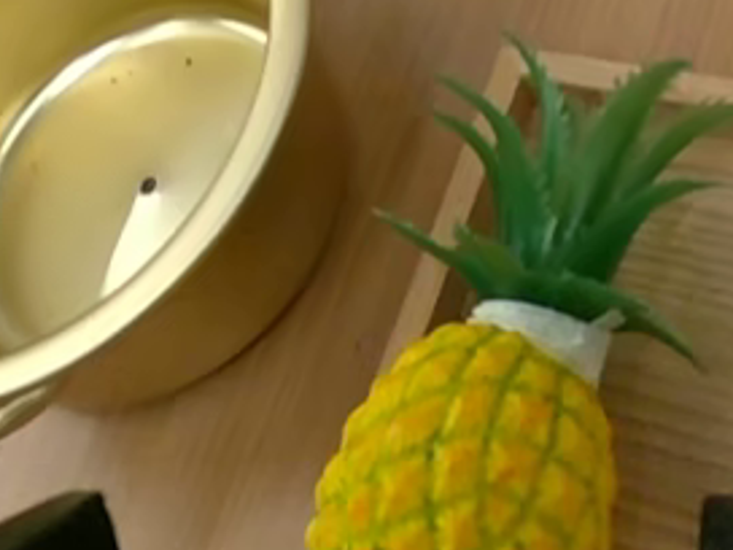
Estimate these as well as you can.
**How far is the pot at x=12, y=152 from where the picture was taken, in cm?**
34.4 cm.

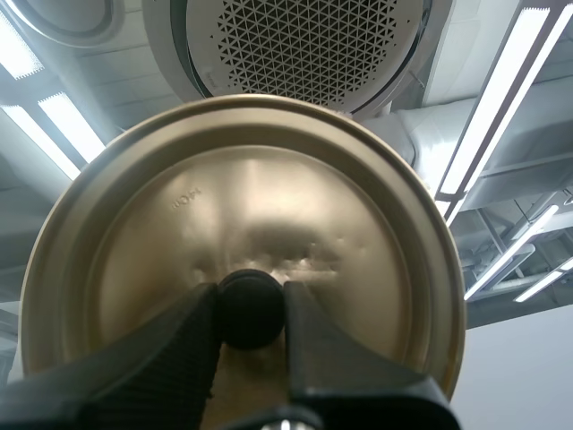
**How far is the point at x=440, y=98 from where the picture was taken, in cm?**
171.5 cm.

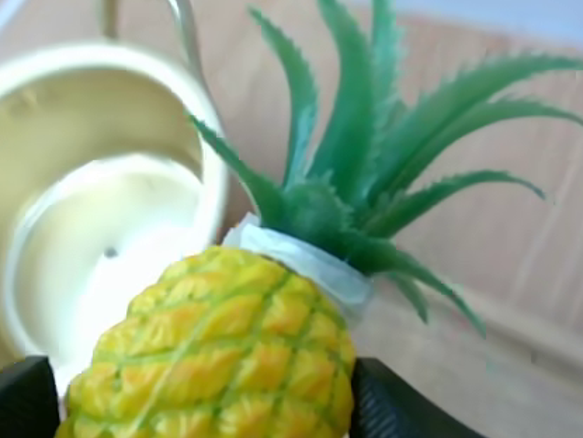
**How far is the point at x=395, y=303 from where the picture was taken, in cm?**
22.6 cm.

